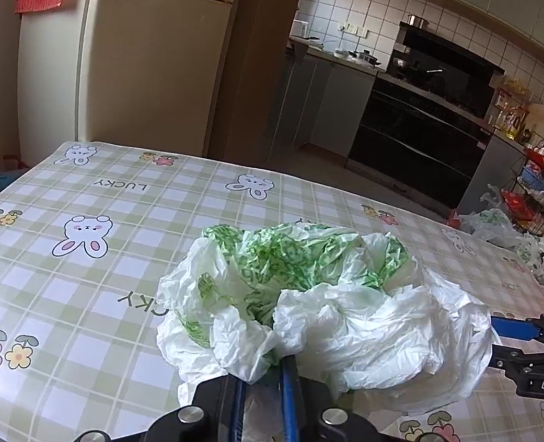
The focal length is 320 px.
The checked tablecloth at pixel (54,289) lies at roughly 284 mm from the camera.
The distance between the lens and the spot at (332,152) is 2369 mm.
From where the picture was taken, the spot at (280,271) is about 129 mm away.
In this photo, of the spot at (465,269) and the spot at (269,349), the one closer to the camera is the spot at (269,349).
